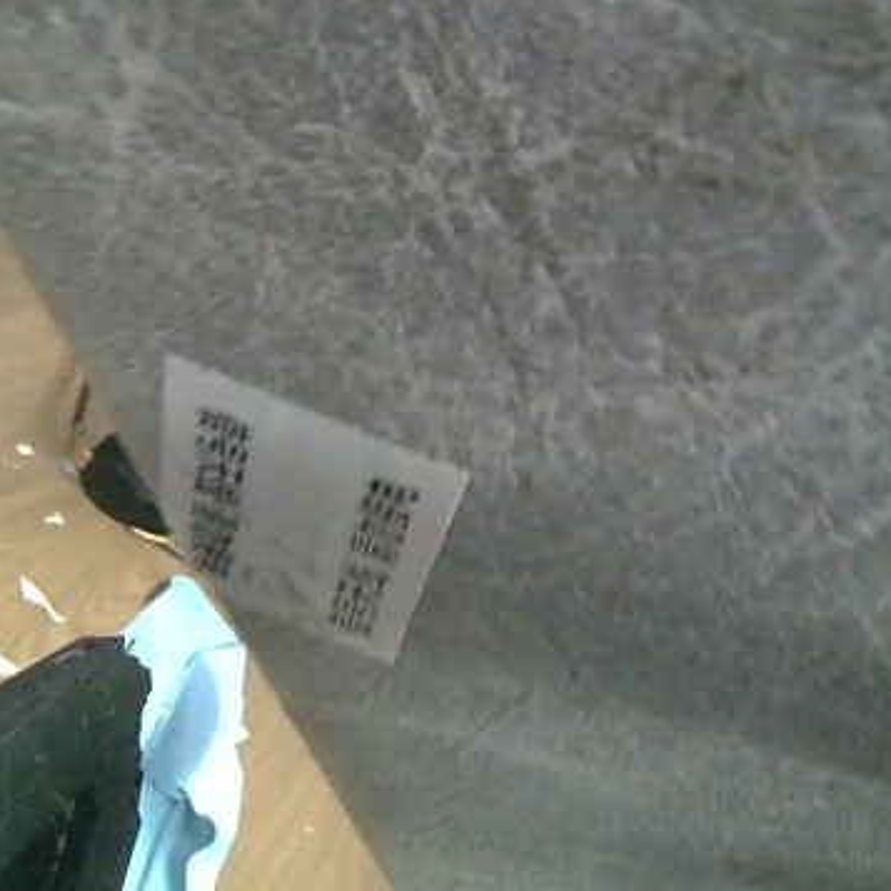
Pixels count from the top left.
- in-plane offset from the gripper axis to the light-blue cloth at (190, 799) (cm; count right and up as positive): [-13.4, -23.6]
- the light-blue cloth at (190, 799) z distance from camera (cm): 35.9
